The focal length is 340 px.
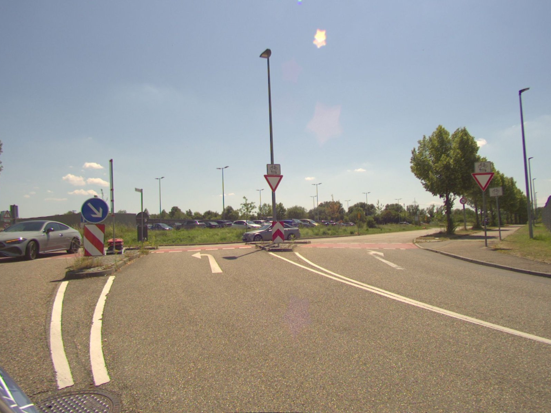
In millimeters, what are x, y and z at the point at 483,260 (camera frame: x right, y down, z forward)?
(7754, 1946, 12935)

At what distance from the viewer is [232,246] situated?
31786 mm

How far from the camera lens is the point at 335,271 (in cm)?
1000

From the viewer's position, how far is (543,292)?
7743 mm

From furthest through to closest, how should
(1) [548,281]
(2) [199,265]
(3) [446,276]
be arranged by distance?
(2) [199,265] → (3) [446,276] → (1) [548,281]

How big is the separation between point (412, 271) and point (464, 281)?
5.38 ft

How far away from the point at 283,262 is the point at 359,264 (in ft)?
8.56

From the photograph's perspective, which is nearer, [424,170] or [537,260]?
[537,260]

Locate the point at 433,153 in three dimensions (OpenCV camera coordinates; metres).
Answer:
(10.79, -3.54, 23.56)

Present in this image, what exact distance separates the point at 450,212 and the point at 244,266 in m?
18.8

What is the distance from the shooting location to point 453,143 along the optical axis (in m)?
24.2

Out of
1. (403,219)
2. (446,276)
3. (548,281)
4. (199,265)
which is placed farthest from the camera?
(403,219)

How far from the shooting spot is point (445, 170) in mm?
22390

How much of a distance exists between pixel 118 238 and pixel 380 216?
39723 millimetres

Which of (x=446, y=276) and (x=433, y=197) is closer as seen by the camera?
(x=446, y=276)

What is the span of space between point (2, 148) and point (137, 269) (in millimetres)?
22897

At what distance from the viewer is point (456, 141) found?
24.5 metres

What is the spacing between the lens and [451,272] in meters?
10.6

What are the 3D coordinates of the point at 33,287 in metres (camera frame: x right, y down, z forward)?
(-5.46, 1.78, 7.70)

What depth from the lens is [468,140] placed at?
23001 mm

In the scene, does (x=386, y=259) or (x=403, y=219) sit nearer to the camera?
(x=386, y=259)

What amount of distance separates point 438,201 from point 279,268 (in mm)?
16323

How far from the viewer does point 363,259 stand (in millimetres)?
14249
